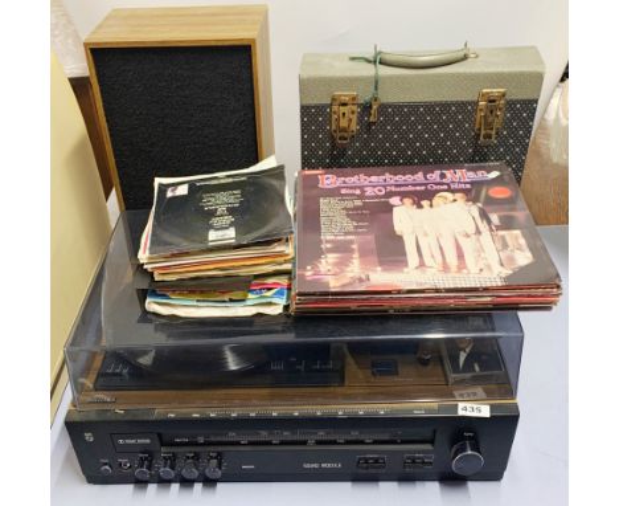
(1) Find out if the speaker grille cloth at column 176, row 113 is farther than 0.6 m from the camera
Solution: yes
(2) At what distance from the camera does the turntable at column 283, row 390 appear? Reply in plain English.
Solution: In this image, the depth of the turntable at column 283, row 390 is roughly 115.1 cm.
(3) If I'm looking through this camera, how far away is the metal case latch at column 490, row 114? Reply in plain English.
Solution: The camera is separated from the metal case latch at column 490, row 114 by 128.8 cm.
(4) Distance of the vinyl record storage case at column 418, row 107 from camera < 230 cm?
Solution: yes
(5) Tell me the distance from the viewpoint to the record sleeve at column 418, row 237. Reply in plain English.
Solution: The camera sees the record sleeve at column 418, row 237 at a depth of 116.9 cm.
